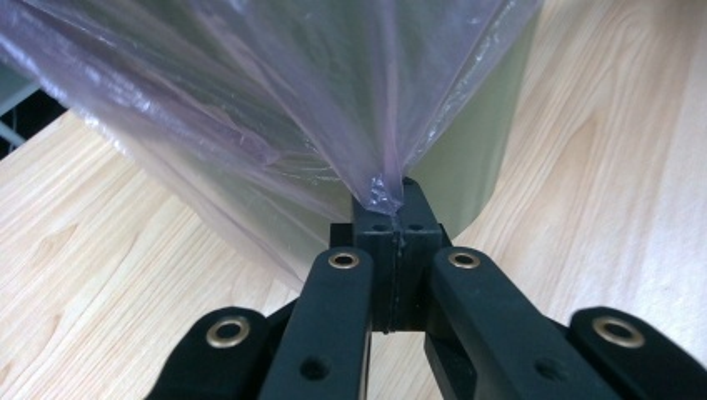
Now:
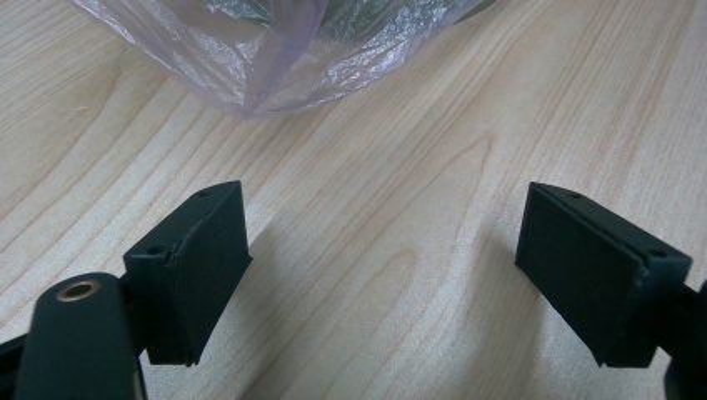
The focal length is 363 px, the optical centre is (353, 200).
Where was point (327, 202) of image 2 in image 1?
out of view
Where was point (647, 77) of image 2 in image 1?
[629, 253]
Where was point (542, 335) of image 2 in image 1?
out of view
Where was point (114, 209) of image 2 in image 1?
out of view
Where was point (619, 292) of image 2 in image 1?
on the gripper
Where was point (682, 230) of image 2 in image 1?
out of view
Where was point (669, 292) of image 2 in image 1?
on the gripper
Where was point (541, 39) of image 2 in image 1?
[533, 228]
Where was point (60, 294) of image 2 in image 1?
on the gripper
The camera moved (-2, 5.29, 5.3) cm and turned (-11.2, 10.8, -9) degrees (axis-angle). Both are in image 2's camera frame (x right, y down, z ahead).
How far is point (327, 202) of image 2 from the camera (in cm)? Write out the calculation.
Match in image 1: out of view, so can't triangulate
Depth ≈ 11.1 cm
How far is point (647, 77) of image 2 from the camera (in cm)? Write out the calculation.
Match in image 1: (629, 253)
Lens distortion: small
Corrected for the turn = (629, 253) rotated by (11.2, -10.8, 9) degrees = (525, 212)
Shift in y = 212 − 77 = 135 px
Pixels from centre = 212 − 200 = 12 px
Depth = (focal length × move down − pixels from centre × move ahead) ÷ shift = (363 × 5.29 − 12 × 5.3) ÷ 135 = (1920.27 − 63.6) ÷ 135 = 1856.67 ÷ 135 = 13.8 cm
